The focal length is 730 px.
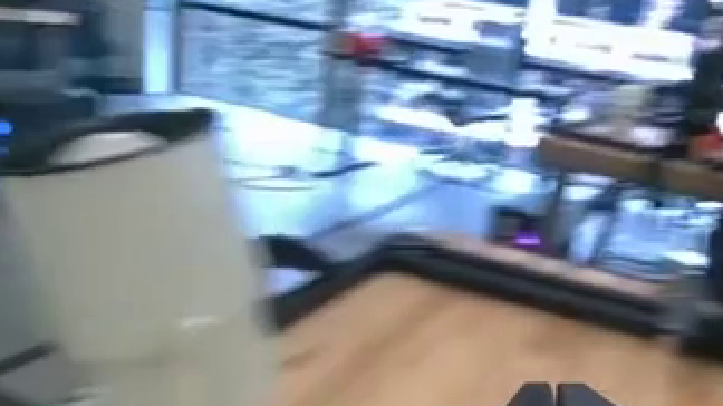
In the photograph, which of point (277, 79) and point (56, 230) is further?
point (277, 79)

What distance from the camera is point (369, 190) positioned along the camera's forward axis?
444.2cm

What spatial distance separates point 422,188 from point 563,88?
3.483 ft

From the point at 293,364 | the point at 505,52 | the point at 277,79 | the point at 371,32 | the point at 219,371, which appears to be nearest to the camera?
the point at 219,371

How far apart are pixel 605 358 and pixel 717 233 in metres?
0.164

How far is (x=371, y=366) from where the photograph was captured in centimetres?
57.0

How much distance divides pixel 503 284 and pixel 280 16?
15.540 feet

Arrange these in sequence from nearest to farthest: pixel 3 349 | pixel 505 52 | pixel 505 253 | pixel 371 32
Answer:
pixel 505 253, pixel 3 349, pixel 505 52, pixel 371 32

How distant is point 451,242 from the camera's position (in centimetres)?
87.4

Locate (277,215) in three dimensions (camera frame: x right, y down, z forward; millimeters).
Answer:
(-399, 69, 3753)

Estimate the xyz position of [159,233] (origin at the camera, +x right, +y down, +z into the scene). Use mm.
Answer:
(-87, 14, 339)

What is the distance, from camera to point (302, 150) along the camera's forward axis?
5.115 meters

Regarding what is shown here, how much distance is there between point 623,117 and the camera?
2274 millimetres

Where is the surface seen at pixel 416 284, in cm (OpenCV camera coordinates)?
(5.9, 8.6, 76.2)

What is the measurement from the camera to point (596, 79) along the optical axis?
4.270 metres

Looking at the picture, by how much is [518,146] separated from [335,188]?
119.5 cm

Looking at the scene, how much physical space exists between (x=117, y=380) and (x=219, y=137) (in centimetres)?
12.7

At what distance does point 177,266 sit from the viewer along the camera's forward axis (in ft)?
1.135

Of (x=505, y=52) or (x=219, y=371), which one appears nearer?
(x=219, y=371)

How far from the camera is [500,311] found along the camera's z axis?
707mm

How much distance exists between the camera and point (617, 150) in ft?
6.284

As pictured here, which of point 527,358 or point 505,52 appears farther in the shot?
point 505,52
